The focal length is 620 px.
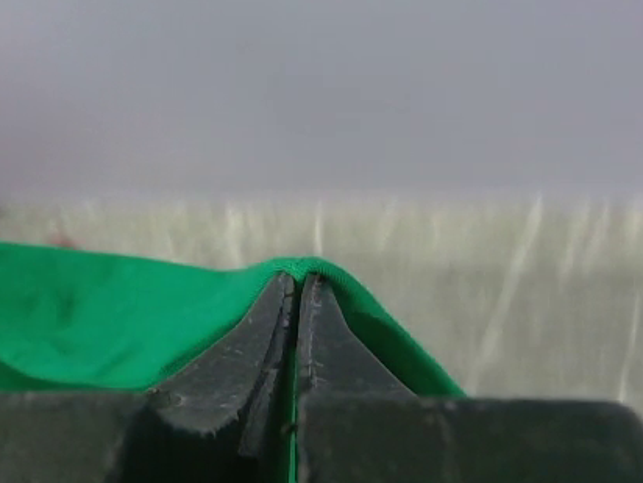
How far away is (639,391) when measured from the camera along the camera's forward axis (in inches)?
20.13

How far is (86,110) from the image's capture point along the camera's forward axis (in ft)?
2.18

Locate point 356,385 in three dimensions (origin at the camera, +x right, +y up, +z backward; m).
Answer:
(0.005, -0.019, -0.081)

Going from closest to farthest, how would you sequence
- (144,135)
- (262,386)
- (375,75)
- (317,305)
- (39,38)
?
(262,386) → (317,305) → (375,75) → (39,38) → (144,135)

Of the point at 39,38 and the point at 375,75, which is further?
the point at 39,38

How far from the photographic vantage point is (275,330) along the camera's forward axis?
10.4cm

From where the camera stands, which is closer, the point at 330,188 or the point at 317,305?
the point at 317,305

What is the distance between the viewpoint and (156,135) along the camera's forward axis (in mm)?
678

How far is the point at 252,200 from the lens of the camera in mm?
760

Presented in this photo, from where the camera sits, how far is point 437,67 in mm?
495

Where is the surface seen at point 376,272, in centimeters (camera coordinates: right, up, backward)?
(5.8, -3.2, -65.2)

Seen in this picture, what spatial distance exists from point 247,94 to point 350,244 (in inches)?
7.97

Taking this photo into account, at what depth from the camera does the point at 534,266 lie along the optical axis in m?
0.59

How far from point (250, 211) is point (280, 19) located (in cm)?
30.5

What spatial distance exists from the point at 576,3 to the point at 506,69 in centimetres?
7.8

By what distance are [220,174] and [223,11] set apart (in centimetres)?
25.6

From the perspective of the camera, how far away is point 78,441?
0.03 m

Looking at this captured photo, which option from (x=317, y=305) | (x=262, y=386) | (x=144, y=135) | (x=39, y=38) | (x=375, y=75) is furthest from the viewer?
(x=144, y=135)

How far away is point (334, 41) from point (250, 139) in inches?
7.20

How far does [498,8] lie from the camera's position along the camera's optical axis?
1.410 feet

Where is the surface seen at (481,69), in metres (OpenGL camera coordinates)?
(0.129, 0.138, -0.486)

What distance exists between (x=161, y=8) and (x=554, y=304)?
437 millimetres
